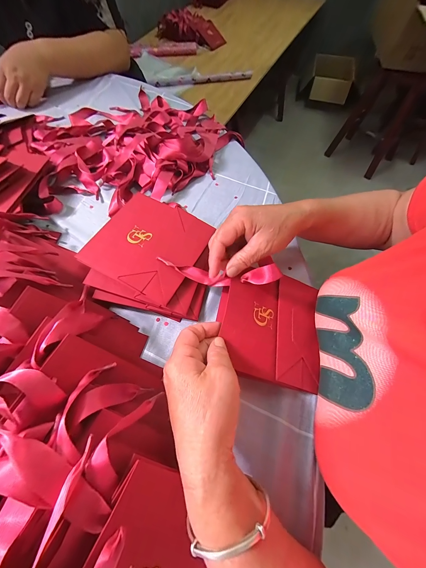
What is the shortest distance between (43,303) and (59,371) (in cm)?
7.6

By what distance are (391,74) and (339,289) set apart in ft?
7.260

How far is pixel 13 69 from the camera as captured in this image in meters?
0.492

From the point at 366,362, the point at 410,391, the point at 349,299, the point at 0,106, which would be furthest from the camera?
the point at 0,106

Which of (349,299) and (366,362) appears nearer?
(366,362)

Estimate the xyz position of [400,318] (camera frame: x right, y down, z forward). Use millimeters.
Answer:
(159, 28, 198)

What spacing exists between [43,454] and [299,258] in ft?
1.165

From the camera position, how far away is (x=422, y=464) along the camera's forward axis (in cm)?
15.7

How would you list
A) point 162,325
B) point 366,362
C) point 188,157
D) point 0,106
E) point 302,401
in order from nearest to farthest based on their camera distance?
point 366,362 → point 302,401 → point 162,325 → point 188,157 → point 0,106

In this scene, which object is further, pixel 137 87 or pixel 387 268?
pixel 137 87

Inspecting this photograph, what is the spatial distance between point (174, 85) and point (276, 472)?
1.648 meters

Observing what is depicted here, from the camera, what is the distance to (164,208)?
1.167ft

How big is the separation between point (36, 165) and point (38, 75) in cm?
32.1

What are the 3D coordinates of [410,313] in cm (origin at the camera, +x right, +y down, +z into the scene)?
(16.3, 2.4, 19.2)

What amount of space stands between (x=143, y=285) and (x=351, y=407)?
0.250 meters

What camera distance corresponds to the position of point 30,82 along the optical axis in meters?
0.522

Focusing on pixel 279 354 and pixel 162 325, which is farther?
pixel 162 325

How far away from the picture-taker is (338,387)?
229 mm

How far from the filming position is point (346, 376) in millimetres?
225

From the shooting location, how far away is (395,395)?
0.606 ft

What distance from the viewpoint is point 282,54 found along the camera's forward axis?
5.449ft

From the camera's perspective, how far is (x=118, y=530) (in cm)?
16.6

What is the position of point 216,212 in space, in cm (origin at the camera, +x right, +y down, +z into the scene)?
(0.6, -12.6, 40.3)
